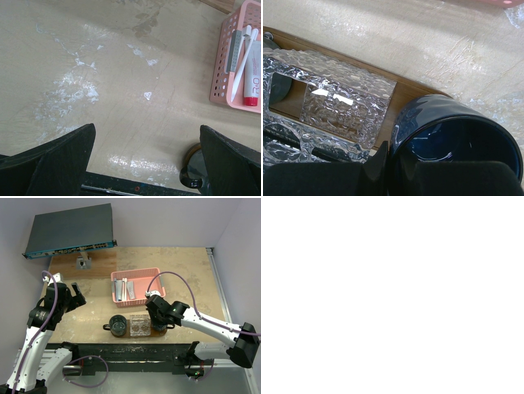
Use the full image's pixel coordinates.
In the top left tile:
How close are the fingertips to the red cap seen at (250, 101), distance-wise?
about 13.5 in
